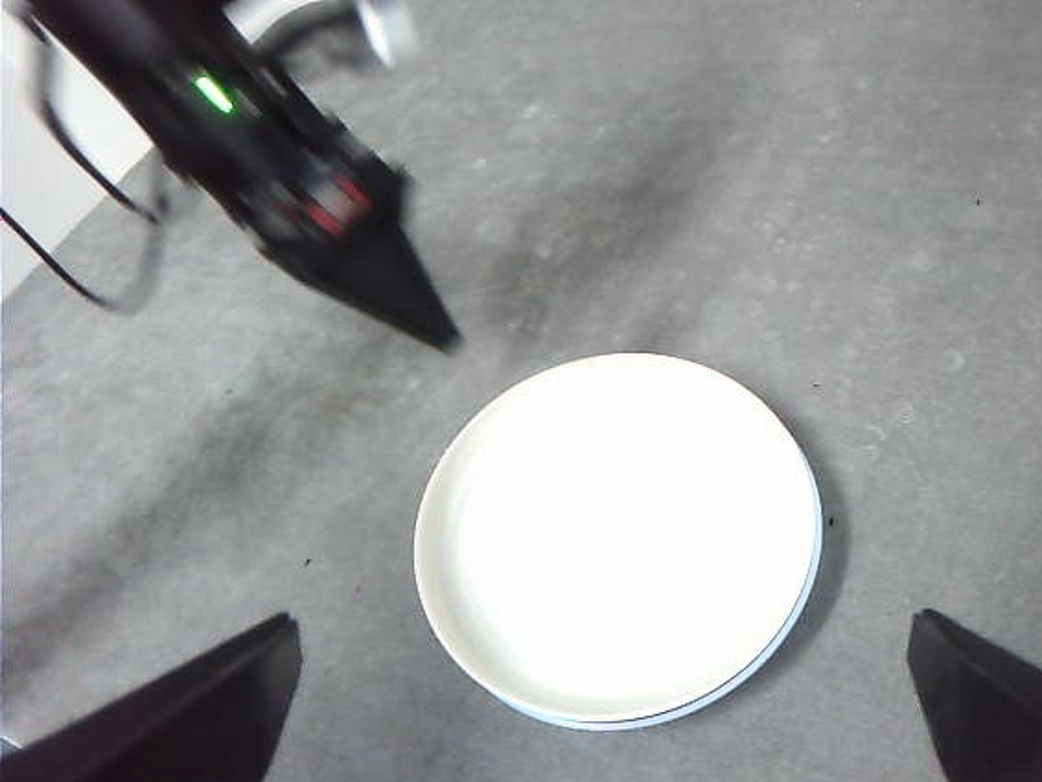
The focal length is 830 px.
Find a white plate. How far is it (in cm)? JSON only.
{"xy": [619, 534], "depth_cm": 44.0}
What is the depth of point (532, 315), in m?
0.56
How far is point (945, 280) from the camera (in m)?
0.48
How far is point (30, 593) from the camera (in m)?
0.54
